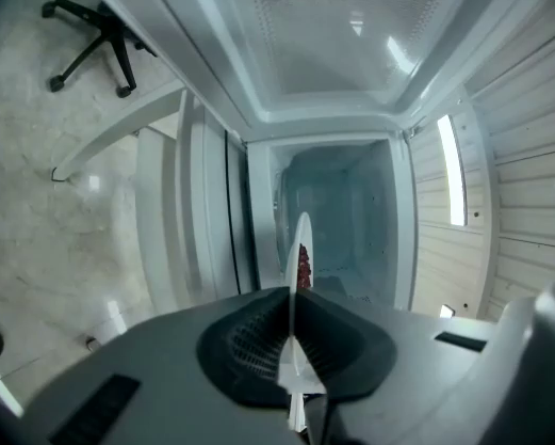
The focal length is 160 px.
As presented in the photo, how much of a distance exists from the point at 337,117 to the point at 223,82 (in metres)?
0.124

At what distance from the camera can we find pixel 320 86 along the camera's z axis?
11.6 centimetres

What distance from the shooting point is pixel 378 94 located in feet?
0.361

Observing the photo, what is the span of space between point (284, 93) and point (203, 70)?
0.256 ft

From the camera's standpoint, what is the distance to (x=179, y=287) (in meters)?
0.371

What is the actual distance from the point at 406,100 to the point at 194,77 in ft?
0.645

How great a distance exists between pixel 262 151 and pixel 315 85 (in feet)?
0.331

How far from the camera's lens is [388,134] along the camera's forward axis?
163mm

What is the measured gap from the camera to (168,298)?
12.79 inches

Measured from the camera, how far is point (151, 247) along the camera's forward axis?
0.290 m

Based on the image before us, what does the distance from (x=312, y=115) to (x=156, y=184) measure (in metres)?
0.344

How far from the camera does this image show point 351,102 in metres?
0.130

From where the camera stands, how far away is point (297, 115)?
0.156 m

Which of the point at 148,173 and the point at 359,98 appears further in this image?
the point at 148,173

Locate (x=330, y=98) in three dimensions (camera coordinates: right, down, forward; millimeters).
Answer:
(53, -125, 130)

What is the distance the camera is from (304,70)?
0.100 m

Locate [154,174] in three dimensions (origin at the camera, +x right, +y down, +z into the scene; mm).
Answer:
(-271, -100, 300)

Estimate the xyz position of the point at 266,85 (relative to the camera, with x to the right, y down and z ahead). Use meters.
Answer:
(-0.012, -0.127, 0.120)

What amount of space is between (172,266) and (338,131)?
433mm

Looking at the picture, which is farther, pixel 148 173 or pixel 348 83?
pixel 148 173
